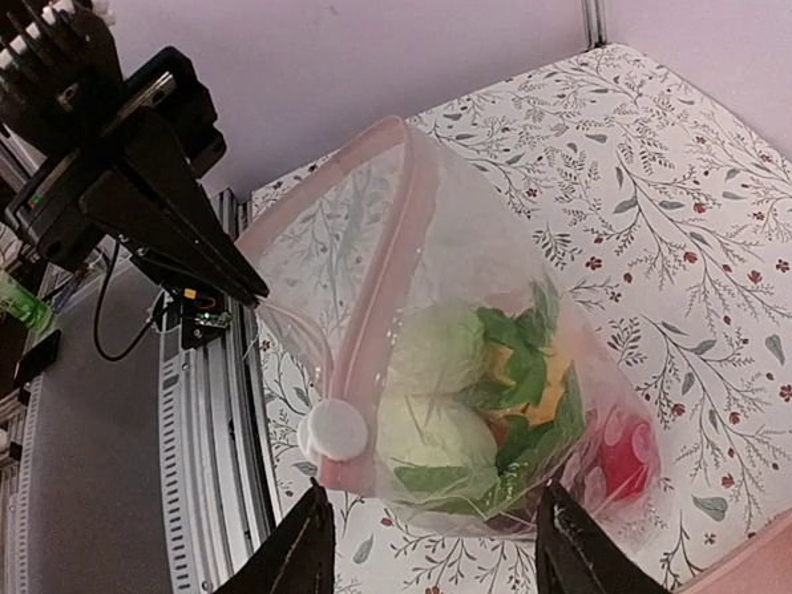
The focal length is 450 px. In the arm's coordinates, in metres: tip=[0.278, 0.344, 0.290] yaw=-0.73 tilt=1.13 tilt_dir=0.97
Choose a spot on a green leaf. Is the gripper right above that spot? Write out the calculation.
Green leaf: pixel (715, 506)
Spot straight below the gripper: (529, 551)
Error right in the picture ~ 0.155 m
Error up in the picture ~ 0.006 m
Picture right, in the arm's axes = (cos(yaw), sin(yaw)) = (cos(-0.73), sin(-0.73)) = (0.745, -0.667)
Picture up, in the arm's axes = (-sin(yaw), cos(yaw)) = (0.667, 0.745)
Move = error right * picture right + error up * picture up = 0.155 * (0.745, -0.667) + 0.006 * (0.667, 0.745) = (0.119, -0.099) m
Target = tip + move = (0.278, 0.344) + (0.119, -0.099) = (0.397, 0.245) m
Distance to move = sqrt(0.119**2 + (-0.099)**2) = 0.155 m
Lined up (within 0.02 m)? 0.155 >= 0.02, so no
